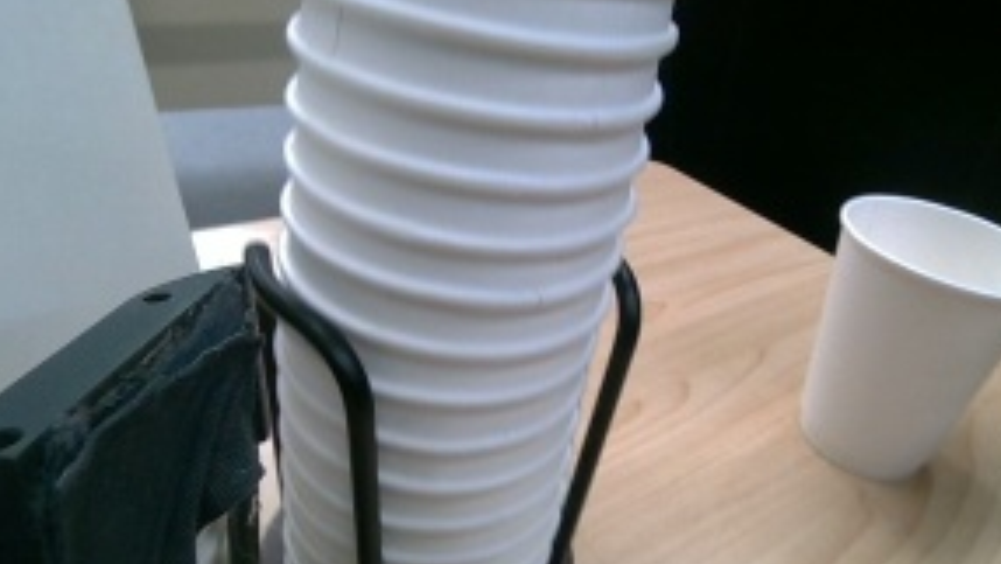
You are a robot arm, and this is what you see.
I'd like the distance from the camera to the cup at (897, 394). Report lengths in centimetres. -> 32.0 centimetres.
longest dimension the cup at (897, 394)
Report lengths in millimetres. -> I'd guess 129 millimetres.
